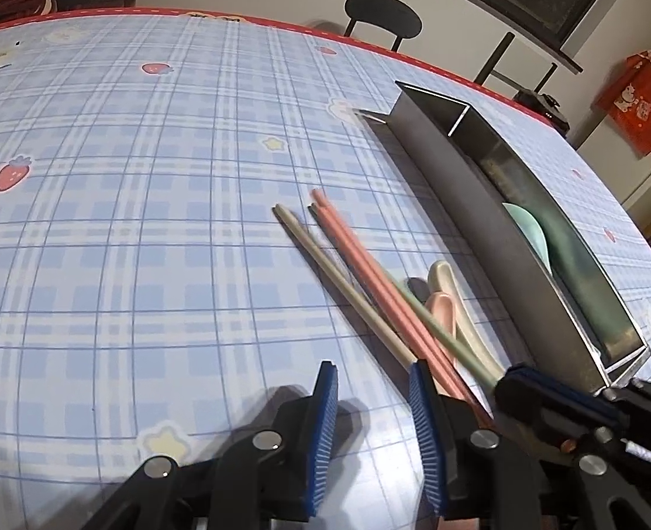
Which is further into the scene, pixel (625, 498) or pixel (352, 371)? Pixel (352, 371)
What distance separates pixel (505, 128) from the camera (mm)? About 457 mm
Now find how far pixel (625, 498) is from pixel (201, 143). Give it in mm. About 248 mm
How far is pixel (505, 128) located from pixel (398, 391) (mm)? About 464 mm
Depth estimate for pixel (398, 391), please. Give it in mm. About 148 mm
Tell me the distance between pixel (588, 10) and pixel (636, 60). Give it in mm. About 378 mm
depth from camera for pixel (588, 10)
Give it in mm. About 1095 mm
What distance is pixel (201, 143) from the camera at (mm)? About 208 mm
